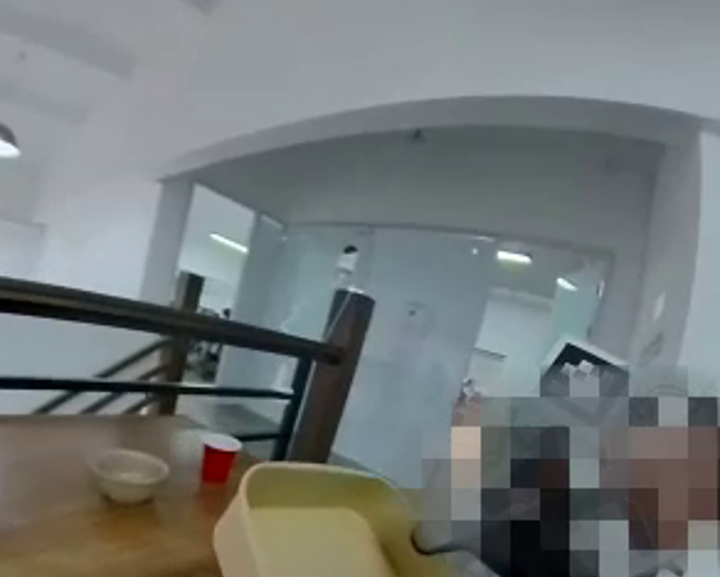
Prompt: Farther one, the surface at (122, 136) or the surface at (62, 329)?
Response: the surface at (122, 136)

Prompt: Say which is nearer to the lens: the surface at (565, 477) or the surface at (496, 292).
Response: the surface at (565, 477)

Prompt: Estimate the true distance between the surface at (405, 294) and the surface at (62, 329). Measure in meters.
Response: 2.92 metres

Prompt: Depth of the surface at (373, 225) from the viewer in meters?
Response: 4.14 metres

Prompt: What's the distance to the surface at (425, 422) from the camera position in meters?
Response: 3.28 metres

